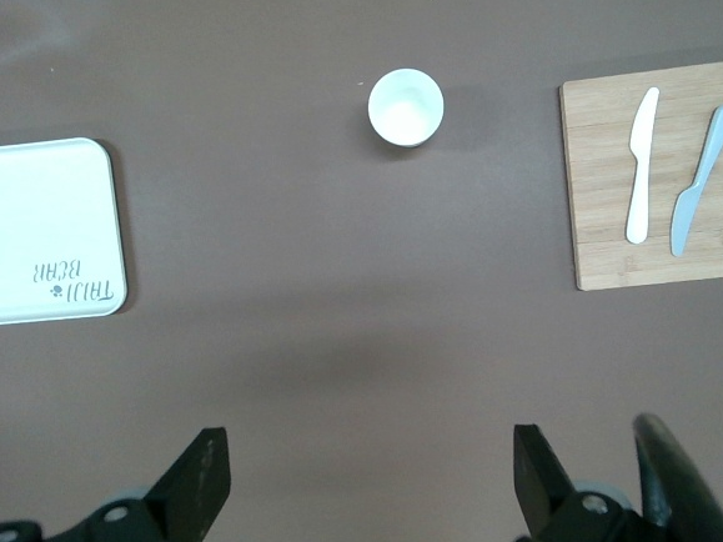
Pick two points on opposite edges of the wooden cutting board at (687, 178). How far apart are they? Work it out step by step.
True span ~ 23.9 cm
Edges: (676, 68), (698, 279)
Span in the image = sqrt((698 - 676)**2 + (279 - 68)**2) = 212 px
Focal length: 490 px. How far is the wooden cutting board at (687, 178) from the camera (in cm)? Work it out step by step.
Depth = focal length * true span / span in the image = 490 * 23.9 / 212 = 55.2 cm
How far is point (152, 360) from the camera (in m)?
0.61
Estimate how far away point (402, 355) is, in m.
0.58
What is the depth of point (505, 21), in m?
0.55
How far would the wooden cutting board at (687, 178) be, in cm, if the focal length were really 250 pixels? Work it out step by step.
Depth = focal length * true span / span in the image = 250 * 23.9 / 212 = 28.2 cm
